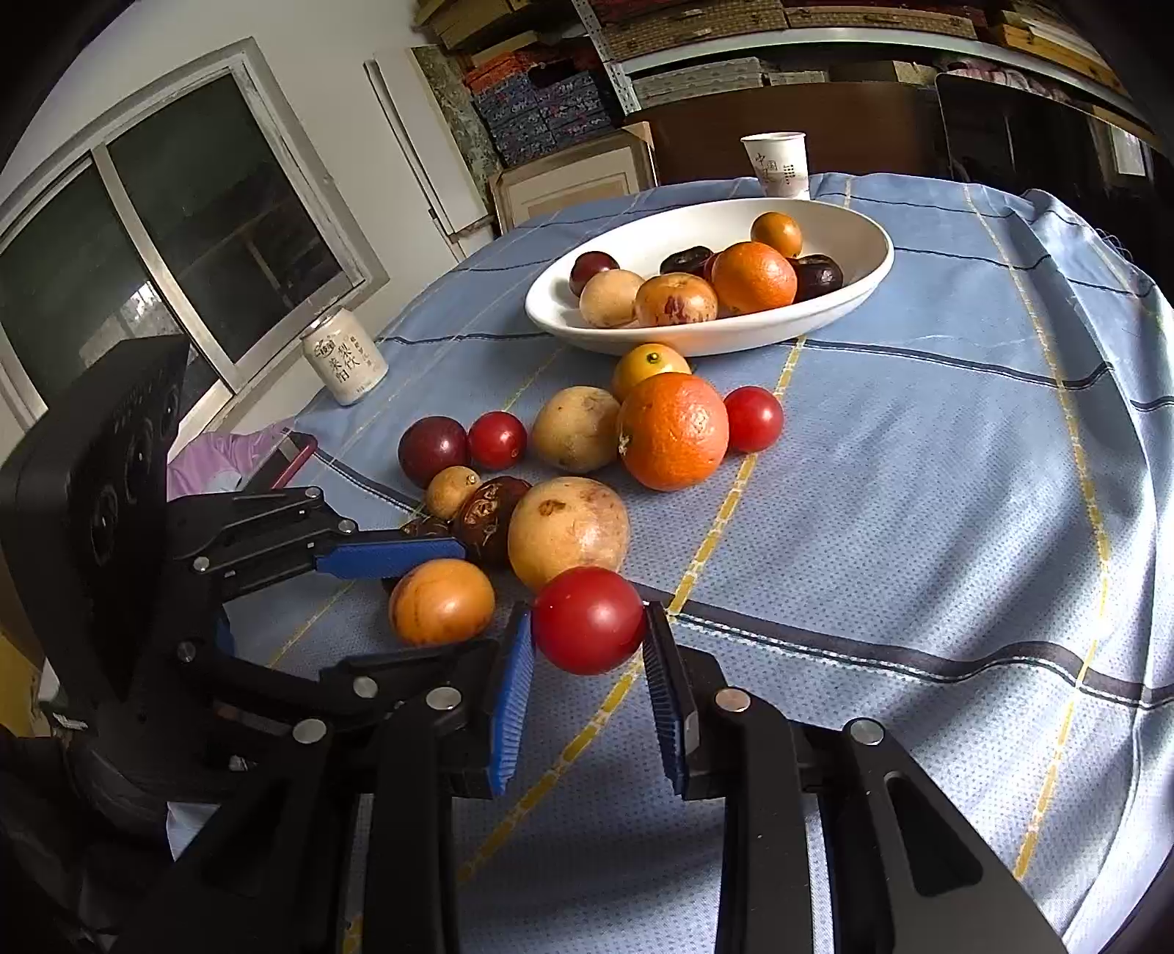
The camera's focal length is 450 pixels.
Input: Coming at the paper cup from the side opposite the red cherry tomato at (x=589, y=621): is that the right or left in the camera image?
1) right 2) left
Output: 1
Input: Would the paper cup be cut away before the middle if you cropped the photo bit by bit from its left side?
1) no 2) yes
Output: 1
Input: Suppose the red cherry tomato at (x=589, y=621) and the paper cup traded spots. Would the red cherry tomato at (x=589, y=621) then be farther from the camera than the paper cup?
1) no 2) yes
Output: 2
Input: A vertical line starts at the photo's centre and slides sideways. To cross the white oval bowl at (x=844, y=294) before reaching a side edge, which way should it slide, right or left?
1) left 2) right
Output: 2
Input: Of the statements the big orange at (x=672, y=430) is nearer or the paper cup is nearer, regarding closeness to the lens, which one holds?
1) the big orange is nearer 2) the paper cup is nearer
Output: 1
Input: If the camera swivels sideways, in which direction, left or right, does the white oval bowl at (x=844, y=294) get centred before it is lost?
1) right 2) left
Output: 1
